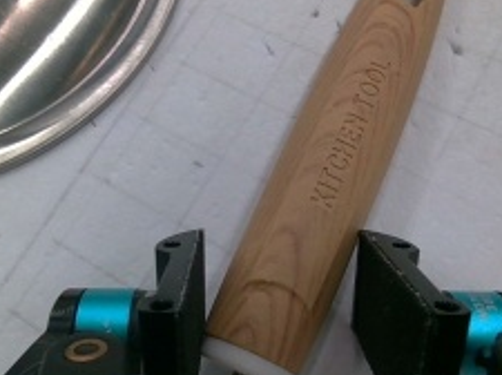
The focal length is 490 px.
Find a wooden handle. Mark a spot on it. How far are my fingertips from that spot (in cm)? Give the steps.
Where the fingertips would meet: pixel (275, 279), depth ≈ 11.4 cm
Wooden handle: pixel (297, 242), depth ≈ 9.6 cm
Ahead = object depth − fingertip depth = 9.6 − 11.4 = -1.8 cm
Right of the fingertips ≈ 0.3 cm
Down from the fingertips ≈ -0.9 cm
Straight-line distance = √(ahead² + right² + down²) = √((-1.8)² + 0.3² + (-0.9)²) = 2.0 cm
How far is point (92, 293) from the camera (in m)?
0.081
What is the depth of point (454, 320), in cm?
6.9
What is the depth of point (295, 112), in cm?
12.6
